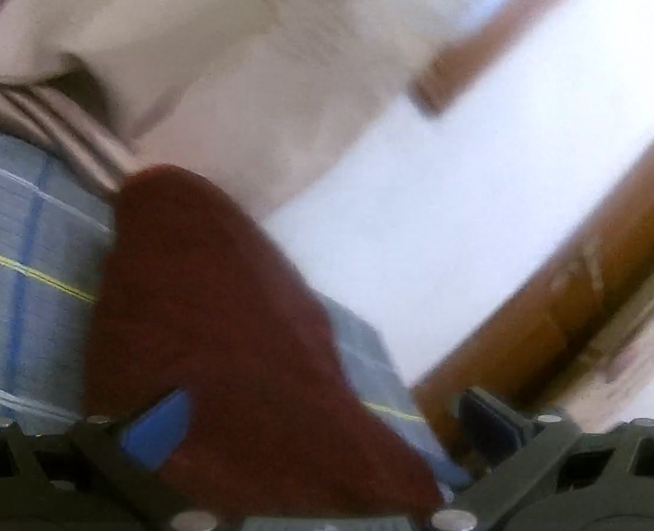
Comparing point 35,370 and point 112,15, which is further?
point 112,15

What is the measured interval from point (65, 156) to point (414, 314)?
0.68 meters

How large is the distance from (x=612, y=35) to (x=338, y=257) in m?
0.68

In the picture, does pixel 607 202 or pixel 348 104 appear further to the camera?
pixel 607 202

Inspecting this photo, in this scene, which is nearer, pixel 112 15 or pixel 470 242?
pixel 112 15

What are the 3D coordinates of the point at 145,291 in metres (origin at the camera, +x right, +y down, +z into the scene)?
(-0.107, 0.015, 0.246)

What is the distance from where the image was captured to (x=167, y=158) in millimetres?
464

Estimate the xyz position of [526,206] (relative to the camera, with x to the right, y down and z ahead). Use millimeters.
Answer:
(390, -118, 800)

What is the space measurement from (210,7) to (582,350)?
4.343 ft

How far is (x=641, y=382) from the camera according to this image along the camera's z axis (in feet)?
3.95

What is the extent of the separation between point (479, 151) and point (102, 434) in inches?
28.49

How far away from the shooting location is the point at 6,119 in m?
0.33

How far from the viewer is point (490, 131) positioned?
26.73 inches

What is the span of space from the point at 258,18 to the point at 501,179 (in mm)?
520

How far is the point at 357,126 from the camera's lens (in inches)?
21.60

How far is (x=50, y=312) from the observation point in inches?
10.06

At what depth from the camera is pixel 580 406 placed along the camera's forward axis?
3.714 ft

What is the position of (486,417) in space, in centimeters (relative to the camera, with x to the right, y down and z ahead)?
(4.4, 4.1, 11.1)

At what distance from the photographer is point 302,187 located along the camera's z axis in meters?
0.57

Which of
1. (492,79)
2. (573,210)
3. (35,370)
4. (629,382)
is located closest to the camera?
(35,370)

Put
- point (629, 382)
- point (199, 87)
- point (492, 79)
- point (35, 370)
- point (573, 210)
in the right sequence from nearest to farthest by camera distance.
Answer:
point (35, 370) < point (199, 87) < point (492, 79) < point (573, 210) < point (629, 382)

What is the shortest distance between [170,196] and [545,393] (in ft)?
4.16

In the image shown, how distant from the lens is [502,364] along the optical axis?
1090 mm
